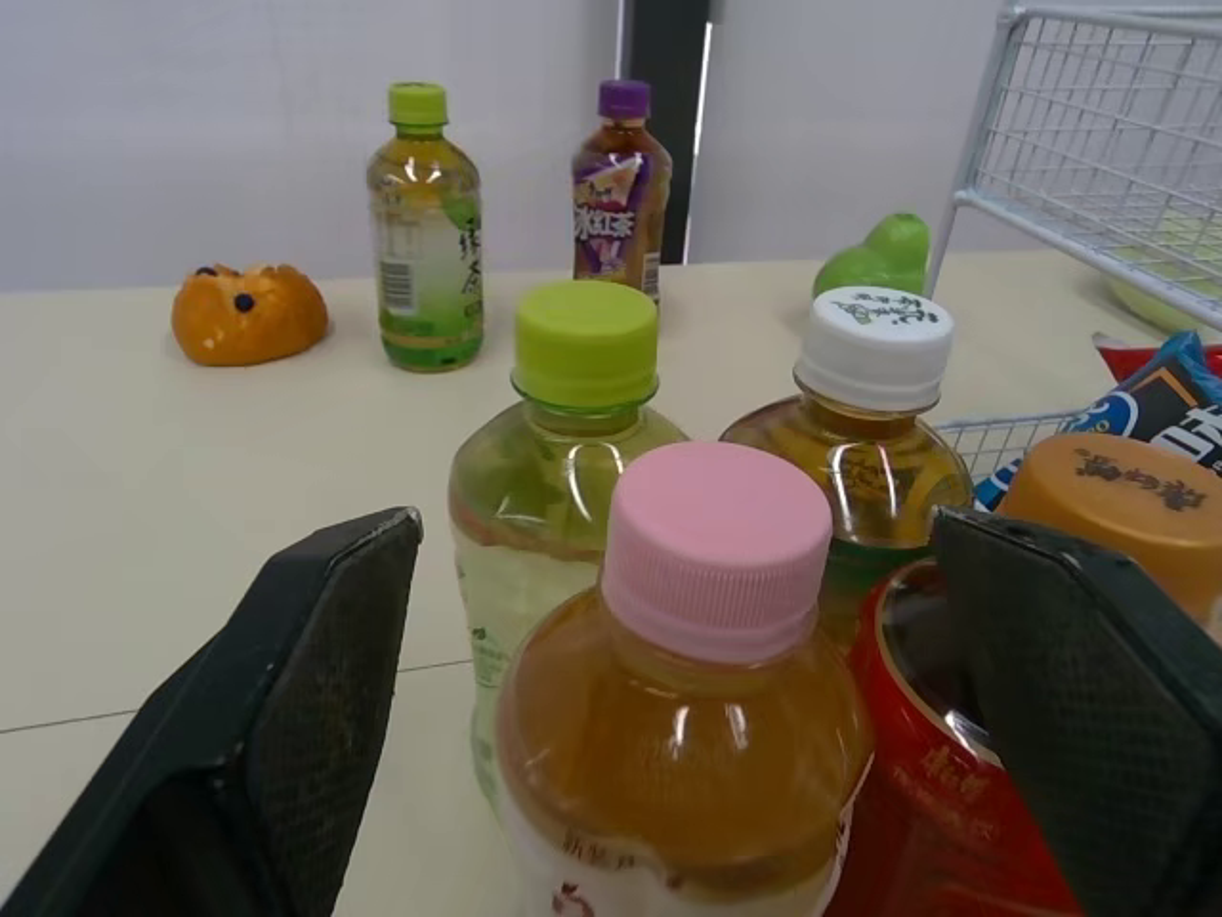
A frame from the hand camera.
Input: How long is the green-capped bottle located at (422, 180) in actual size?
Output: ~15.5 centimeters
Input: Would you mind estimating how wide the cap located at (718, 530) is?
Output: ~2.7 centimeters
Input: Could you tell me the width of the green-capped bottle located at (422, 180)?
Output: ~5.9 centimeters
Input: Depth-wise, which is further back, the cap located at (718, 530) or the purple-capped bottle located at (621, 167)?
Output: the purple-capped bottle
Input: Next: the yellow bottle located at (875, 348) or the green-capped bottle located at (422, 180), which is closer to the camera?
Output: the yellow bottle
